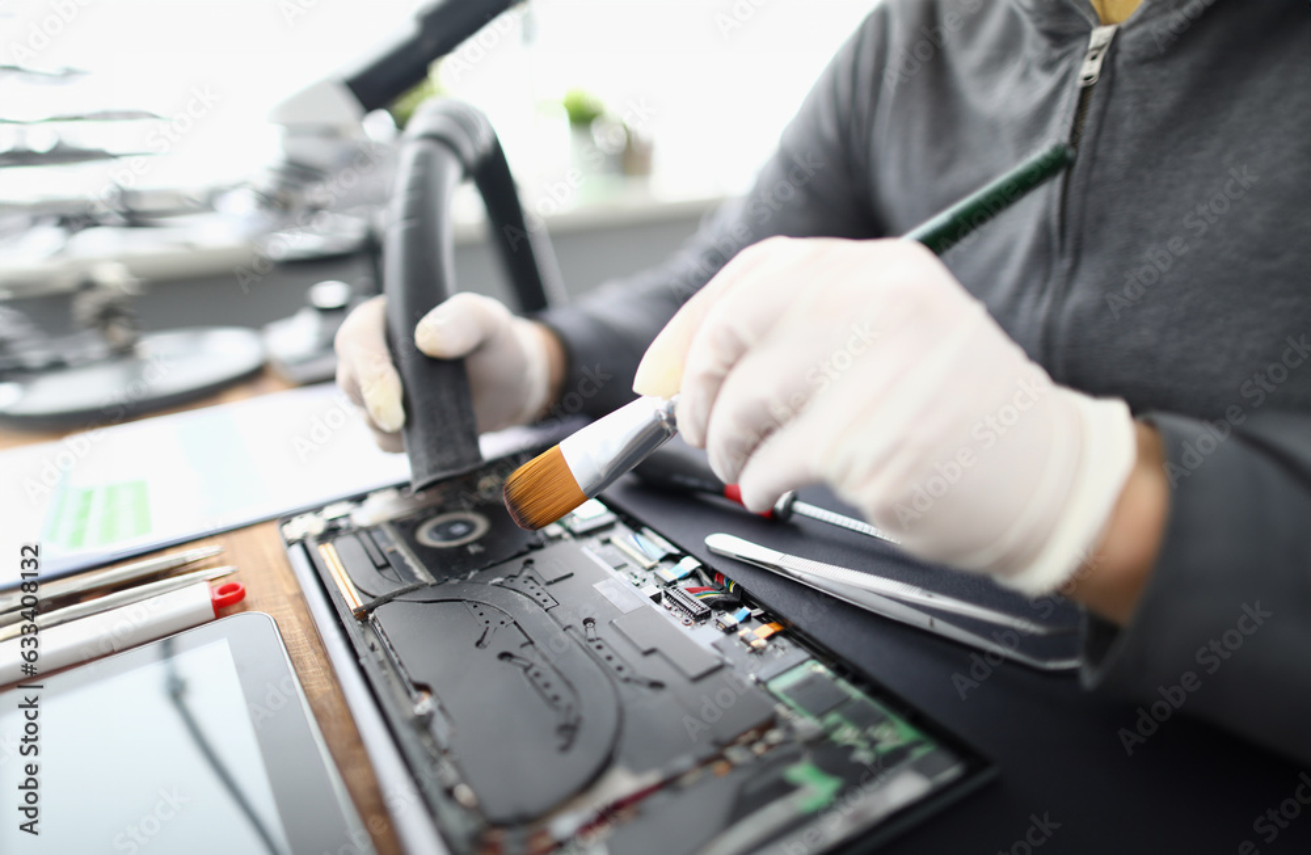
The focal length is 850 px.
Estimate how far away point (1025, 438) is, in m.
0.223
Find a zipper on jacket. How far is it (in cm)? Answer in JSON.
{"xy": [1086, 95], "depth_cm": 36.7}
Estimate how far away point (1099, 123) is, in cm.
36.7
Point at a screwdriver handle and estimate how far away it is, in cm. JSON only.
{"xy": [698, 477], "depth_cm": 32.7}
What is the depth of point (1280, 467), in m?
0.220
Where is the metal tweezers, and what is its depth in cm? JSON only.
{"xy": [894, 599], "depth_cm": 25.3}
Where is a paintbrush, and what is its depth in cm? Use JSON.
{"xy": [654, 415], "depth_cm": 26.5}
